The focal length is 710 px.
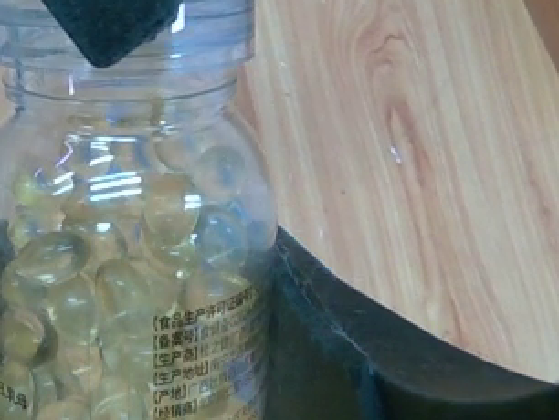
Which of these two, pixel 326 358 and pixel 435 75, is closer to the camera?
pixel 326 358

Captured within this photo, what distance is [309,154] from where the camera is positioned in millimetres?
389

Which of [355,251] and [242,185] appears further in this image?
[355,251]

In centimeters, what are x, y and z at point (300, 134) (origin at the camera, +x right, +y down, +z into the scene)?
(1.0, -4.1, 38.9)

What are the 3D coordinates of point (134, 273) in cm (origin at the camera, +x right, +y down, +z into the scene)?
(-2.0, 0.9, 9.9)

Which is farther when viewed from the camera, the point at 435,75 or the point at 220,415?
the point at 435,75

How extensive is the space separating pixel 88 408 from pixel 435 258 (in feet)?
1.069

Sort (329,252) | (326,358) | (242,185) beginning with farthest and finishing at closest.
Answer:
(329,252)
(242,185)
(326,358)

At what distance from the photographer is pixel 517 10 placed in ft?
1.522

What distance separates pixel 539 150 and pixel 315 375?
39.2 cm

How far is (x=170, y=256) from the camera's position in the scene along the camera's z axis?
3.94 inches

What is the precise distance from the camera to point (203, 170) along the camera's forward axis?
10.2 cm

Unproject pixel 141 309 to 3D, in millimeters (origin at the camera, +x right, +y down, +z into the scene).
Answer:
(-20, 14, 100)

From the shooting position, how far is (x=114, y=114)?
97mm

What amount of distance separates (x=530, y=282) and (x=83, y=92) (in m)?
0.378

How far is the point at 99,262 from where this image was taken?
0.099m

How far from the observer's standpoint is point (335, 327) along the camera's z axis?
0.092 m

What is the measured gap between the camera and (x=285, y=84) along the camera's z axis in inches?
15.37

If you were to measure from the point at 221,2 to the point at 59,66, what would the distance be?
0.97 inches

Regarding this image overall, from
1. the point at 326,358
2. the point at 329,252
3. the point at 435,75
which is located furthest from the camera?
the point at 435,75

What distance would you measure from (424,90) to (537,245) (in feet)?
0.359

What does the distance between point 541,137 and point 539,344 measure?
121mm

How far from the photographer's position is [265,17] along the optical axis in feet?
1.287
